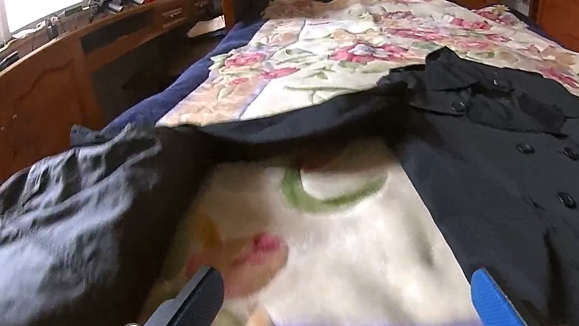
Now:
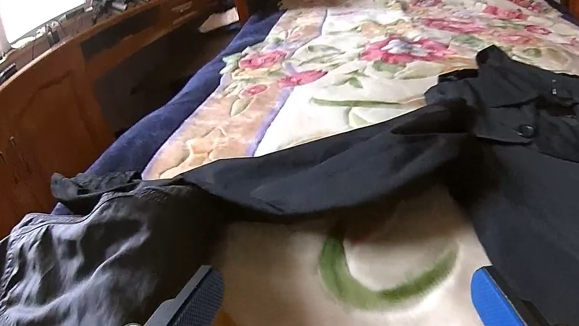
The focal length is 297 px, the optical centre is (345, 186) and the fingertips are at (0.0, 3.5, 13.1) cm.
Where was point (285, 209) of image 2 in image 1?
[257, 140]
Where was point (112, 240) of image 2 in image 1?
[132, 153]
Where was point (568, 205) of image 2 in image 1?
[486, 152]
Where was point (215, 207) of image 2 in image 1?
[207, 147]
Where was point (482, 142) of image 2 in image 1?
[415, 109]
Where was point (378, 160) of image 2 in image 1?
[327, 112]
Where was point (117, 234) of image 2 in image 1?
[137, 148]
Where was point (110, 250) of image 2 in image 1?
[130, 159]
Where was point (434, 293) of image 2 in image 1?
[366, 201]
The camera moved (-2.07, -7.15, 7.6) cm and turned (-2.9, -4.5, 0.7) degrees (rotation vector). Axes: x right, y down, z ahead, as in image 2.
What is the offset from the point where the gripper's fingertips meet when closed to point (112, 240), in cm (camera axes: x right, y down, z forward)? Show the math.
Match in image 1: (132, 153)
Lens distortion: too large to triangulate
Estimated depth ≈ 14.1 cm
Right of the camera ≈ -14.7 cm
Down from the camera ≈ 3.4 cm
Offset = (right, down, depth) − fingertips = (-14.7, 3.4, 14.1) − (0.0, 3.5, 13.1) = (-14.7, -0.1, 1.0) cm
Between the fingers? no
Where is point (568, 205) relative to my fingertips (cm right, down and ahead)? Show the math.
Match in image 1: (486, 152)
Lens distortion: too large to triangulate
Estimated depth ≈ 20.9 cm
Right of the camera ≈ 19.8 cm
Down from the camera ≈ 1.7 cm
Offset = (right, down, depth) − fingertips = (19.8, 1.7, 20.9) − (0.0, 3.5, 13.1) = (19.8, -1.8, 7.8) cm
Between the fingers? no
